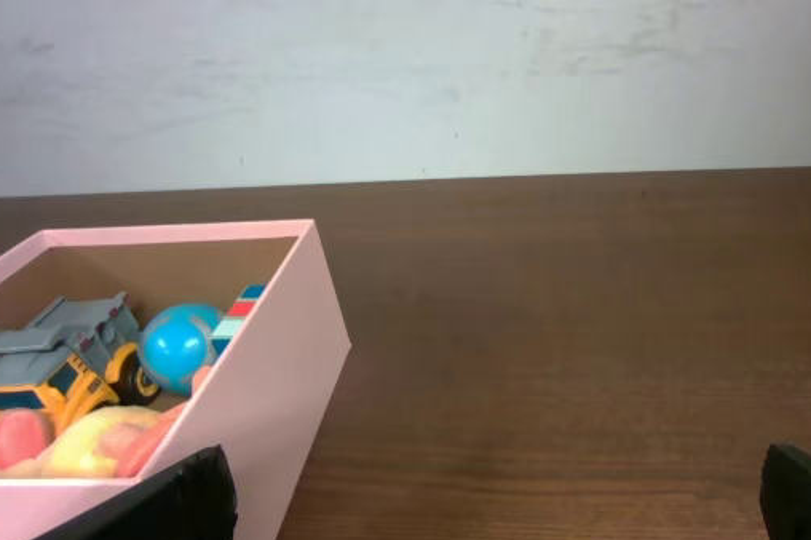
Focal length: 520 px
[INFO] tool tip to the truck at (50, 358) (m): 0.303
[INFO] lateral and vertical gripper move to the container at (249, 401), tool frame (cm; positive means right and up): -11.0, -7.8
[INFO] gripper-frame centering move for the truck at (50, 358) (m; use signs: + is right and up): -0.239, -0.082
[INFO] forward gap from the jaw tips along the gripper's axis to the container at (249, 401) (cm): 12.4
